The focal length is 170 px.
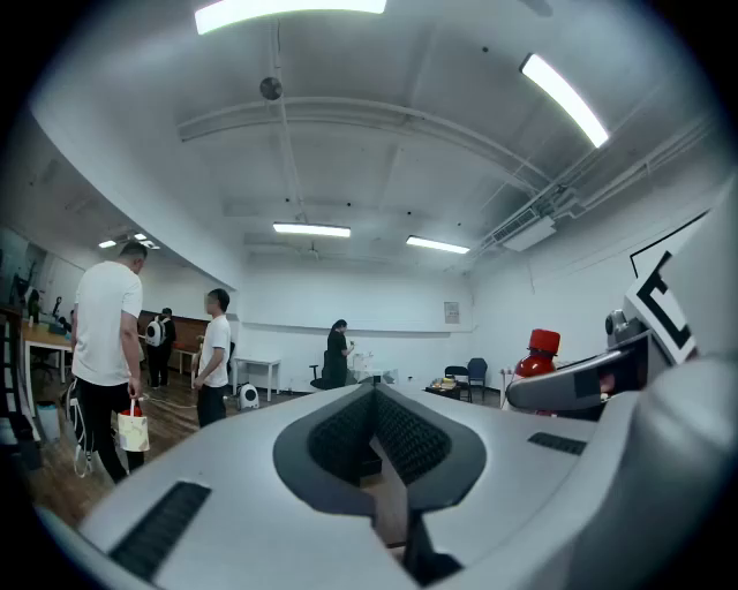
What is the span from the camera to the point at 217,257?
2.704m

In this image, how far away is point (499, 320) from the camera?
12.105 feet

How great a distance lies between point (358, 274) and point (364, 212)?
1574 millimetres

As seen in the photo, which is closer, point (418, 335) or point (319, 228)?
point (319, 228)

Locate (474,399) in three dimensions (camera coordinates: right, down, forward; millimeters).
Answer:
(2254, 2280, 3175)

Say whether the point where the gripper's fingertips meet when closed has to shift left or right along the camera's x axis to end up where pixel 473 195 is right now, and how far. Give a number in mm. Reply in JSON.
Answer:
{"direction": "right", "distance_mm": 1816}

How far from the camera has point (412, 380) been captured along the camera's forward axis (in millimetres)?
3971

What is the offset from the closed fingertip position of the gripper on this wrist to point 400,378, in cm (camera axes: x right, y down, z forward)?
(68.7, 194.7, 383.0)

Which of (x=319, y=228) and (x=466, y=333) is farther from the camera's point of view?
(x=466, y=333)

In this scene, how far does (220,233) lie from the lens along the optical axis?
105.92 inches

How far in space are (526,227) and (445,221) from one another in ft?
5.179

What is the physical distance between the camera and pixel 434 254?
4406 mm

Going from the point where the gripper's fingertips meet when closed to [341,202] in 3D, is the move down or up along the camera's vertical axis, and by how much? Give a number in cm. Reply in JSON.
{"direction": "up", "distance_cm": 179.3}

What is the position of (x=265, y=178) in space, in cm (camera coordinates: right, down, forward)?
(-176.2, -196.5, 230.5)

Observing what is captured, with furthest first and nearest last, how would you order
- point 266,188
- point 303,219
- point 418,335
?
point 418,335, point 303,219, point 266,188

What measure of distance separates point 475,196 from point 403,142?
170.7cm

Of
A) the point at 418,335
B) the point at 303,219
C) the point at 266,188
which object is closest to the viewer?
the point at 266,188

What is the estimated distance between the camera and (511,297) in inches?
135.03

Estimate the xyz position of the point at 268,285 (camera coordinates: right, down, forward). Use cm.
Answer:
(-252.0, -26.0, 386.3)

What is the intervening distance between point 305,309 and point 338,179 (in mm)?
2814

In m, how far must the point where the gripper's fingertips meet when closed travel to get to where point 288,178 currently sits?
3.127

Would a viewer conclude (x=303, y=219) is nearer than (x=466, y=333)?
Yes

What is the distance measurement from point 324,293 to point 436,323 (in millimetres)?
2941

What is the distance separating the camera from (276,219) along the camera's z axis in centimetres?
317.7

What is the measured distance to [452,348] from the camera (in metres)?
4.325

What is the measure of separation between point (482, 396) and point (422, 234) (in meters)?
3.933

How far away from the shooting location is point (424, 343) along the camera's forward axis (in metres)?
4.231
